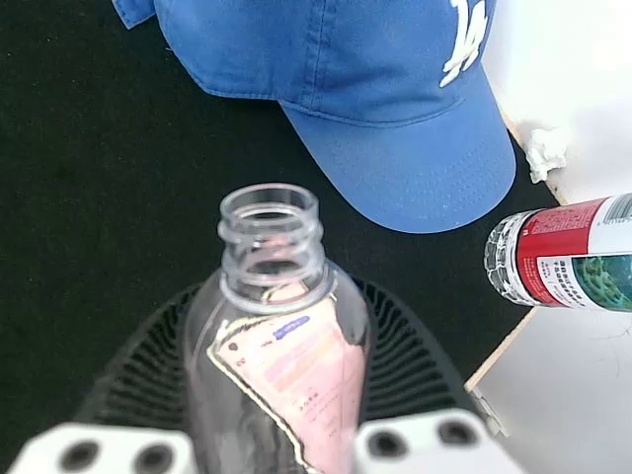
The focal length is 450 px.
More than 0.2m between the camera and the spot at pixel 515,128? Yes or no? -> yes
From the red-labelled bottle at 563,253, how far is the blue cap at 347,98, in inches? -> approximately 5.3in
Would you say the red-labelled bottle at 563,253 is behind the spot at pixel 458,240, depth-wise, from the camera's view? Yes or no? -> no
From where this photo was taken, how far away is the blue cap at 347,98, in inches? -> approximately 8.7in
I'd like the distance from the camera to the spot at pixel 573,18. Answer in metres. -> approximately 0.287m
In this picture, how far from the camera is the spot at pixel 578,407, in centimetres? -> approximately 37.9cm
